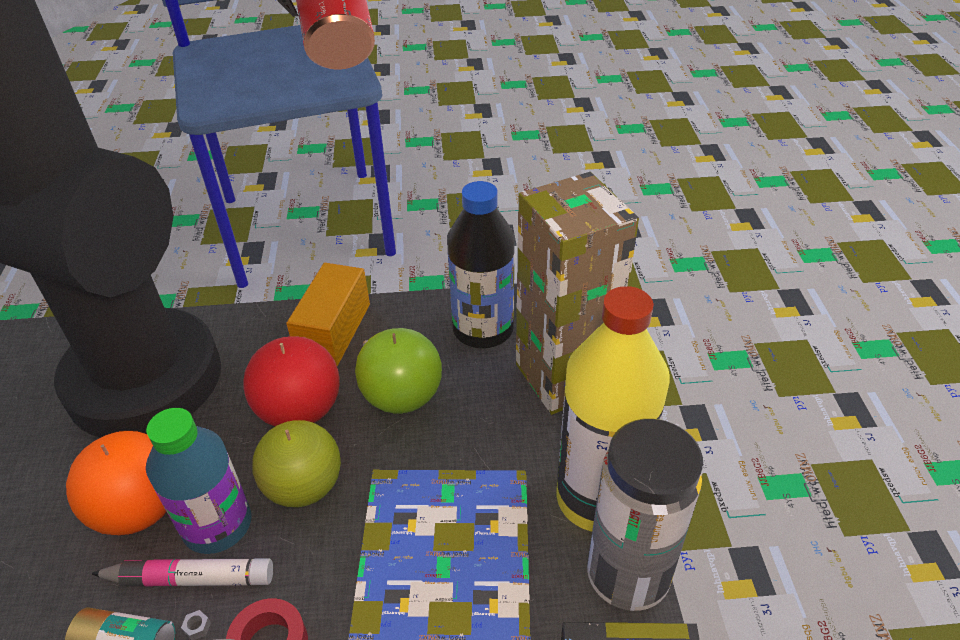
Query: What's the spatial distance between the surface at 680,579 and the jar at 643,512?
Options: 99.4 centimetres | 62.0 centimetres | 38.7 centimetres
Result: 99.4 centimetres
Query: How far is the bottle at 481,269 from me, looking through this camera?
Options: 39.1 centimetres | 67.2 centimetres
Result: 67.2 centimetres
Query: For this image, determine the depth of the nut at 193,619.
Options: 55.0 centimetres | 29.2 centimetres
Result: 55.0 centimetres
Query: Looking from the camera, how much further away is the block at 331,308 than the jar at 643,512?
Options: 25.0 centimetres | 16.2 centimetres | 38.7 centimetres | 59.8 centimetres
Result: 25.0 centimetres
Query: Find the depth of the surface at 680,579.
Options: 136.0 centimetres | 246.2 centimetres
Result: 136.0 centimetres
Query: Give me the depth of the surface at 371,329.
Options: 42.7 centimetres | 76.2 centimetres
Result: 76.2 centimetres
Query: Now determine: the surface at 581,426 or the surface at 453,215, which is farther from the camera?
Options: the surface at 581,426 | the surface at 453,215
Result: the surface at 453,215
